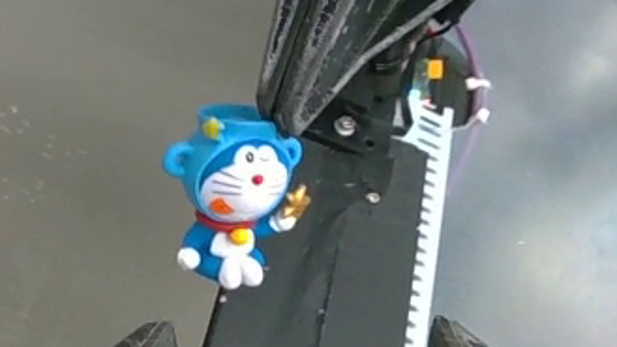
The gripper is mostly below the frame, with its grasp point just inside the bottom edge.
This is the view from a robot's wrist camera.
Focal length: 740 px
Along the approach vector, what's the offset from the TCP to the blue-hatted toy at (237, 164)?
About 49 mm along the axis.

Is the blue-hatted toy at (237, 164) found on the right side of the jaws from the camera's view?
no

